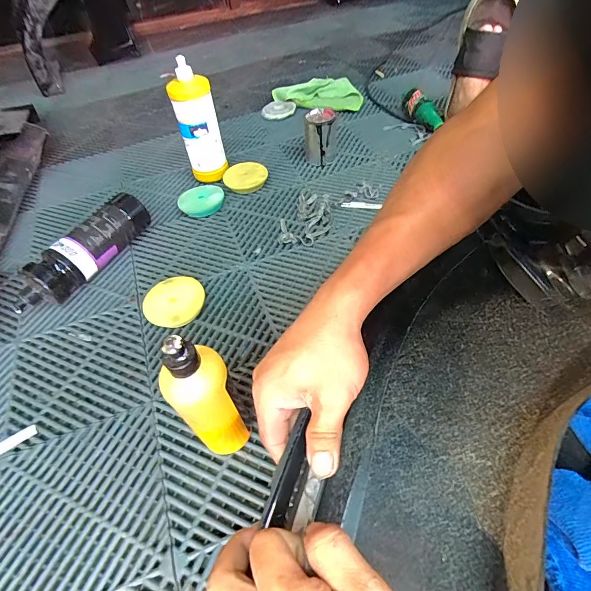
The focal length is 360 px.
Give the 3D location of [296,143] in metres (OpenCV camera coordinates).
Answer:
(0.003, -0.381, 0.908)

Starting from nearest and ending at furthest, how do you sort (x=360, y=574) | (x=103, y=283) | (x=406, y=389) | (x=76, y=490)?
(x=360, y=574) → (x=406, y=389) → (x=76, y=490) → (x=103, y=283)

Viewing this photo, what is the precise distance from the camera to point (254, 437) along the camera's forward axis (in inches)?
18.45

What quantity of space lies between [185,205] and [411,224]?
0.59 m

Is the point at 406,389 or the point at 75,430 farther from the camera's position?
the point at 75,430

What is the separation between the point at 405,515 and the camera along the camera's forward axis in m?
0.29

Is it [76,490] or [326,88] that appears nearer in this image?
[76,490]

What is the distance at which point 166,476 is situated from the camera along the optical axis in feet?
1.46

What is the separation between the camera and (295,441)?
278 mm

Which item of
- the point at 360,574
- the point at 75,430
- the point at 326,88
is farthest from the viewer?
the point at 326,88

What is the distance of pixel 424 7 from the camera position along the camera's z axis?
1.47 metres

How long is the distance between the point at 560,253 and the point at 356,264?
0.752 ft

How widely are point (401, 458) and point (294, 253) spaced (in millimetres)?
434

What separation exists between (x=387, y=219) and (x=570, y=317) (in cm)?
21.3

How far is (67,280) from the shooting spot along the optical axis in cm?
62.3

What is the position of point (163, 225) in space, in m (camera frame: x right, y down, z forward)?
(-0.274, -0.146, 0.755)

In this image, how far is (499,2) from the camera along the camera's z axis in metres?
0.72

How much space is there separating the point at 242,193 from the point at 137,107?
620 mm

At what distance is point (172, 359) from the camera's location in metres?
0.32

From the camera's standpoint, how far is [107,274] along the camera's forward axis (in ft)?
2.21

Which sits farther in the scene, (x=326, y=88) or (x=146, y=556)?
(x=326, y=88)

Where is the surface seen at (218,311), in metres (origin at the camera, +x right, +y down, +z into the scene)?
(-0.129, 0.027, 0.606)

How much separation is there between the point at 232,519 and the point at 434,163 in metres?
0.42
